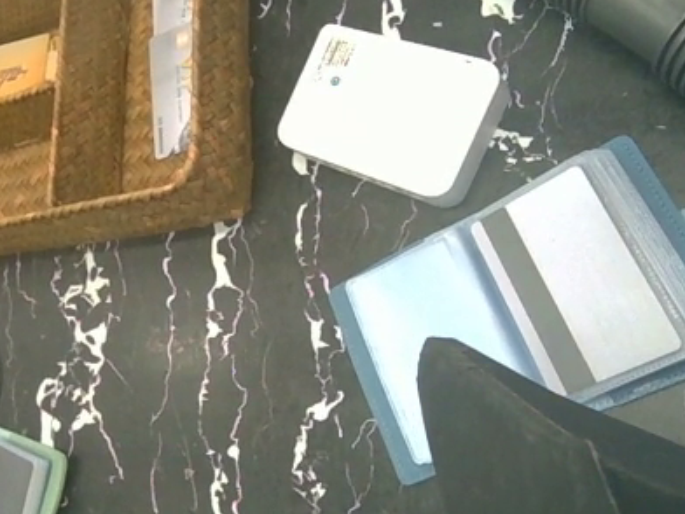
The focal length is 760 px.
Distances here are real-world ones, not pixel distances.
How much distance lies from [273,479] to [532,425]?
1.041 feet

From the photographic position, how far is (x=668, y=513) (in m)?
0.073

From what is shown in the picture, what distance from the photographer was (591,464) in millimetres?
87

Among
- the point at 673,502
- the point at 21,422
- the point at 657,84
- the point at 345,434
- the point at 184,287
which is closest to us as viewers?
the point at 673,502

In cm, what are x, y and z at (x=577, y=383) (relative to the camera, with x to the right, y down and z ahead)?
(9.5, 5.3, 33.3)

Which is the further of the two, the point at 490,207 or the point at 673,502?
the point at 490,207

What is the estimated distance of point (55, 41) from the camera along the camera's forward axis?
0.519 metres

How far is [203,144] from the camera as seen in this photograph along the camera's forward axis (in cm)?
38.7

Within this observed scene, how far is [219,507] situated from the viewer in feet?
1.333

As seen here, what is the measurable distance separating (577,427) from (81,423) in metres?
0.415

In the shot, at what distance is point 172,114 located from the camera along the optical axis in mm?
467

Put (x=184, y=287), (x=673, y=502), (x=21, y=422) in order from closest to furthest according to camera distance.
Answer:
(x=673, y=502)
(x=184, y=287)
(x=21, y=422)

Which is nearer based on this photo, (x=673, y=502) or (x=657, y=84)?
(x=673, y=502)

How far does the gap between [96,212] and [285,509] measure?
0.623ft

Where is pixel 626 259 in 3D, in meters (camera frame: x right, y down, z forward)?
(0.113, 0.001, 0.330)

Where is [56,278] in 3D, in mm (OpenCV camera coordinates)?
(-193, 15, 488)

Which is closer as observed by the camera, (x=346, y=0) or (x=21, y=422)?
(x=346, y=0)

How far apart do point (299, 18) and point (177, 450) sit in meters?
0.261

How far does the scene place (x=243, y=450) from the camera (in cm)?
40.7

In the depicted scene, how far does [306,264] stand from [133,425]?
145mm

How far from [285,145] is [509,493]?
1.040 feet

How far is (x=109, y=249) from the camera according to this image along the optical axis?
1.553 feet

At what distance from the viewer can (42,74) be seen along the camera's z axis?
0.515 metres
